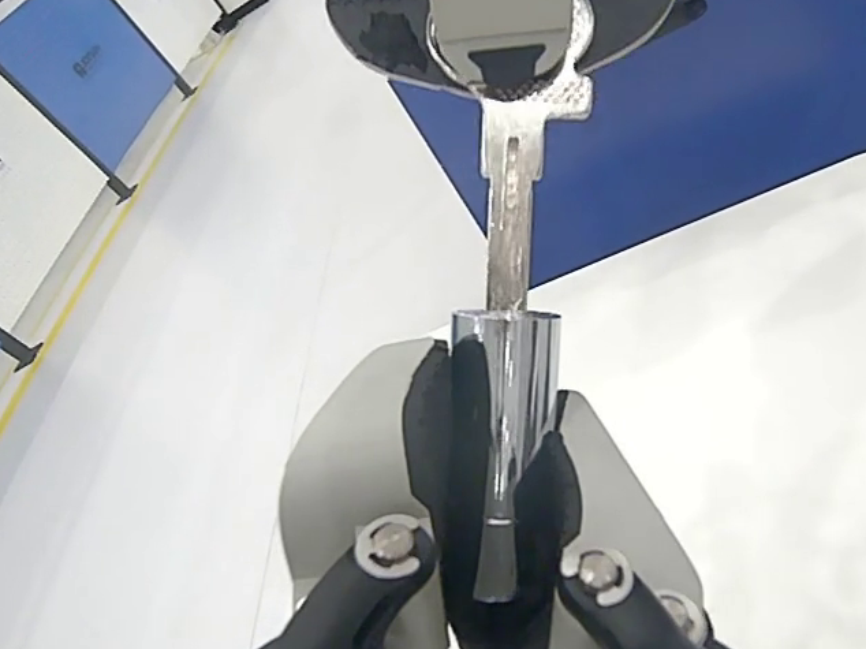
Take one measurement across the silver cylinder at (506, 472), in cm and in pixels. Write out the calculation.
Actual span ~ 4.6 cm
Edge pixels: (506, 312), (506, 600)
Span in the image = 600 - 312 = 288 px
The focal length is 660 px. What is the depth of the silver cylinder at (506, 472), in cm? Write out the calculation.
Depth = focal length * actual span / span in the image = 660 * 4.6 / 288 = 10.5 cm
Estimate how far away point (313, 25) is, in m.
4.26
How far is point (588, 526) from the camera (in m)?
0.09
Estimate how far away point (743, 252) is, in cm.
56.3
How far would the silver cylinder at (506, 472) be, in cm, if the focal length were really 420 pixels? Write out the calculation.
Depth = focal length * actual span / span in the image = 420 * 4.6 / 288 = 6.7 cm
